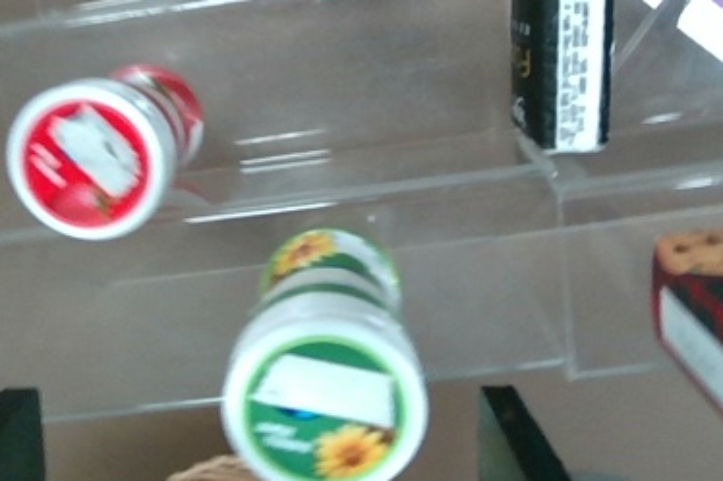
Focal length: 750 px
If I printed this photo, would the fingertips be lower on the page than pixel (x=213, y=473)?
No.
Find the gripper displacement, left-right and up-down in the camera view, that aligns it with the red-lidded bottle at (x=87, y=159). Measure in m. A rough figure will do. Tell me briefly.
Shift it 0.07 m to the left and 0.03 m up.
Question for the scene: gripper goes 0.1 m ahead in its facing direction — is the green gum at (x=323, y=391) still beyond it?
No
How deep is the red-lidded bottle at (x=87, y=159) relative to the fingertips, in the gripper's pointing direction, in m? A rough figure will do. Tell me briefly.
About 0.10 m.
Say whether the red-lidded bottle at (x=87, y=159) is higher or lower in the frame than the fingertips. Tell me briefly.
The red-lidded bottle at (x=87, y=159) is higher in the frame.
